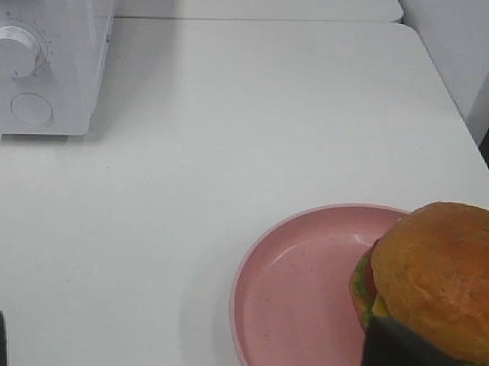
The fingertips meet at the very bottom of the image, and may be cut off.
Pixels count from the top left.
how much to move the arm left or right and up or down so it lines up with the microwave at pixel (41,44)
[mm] 108 to the left, 31 up
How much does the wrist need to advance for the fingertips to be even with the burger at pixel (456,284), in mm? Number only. 182
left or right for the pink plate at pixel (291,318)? right
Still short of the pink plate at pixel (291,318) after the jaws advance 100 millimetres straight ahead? Yes
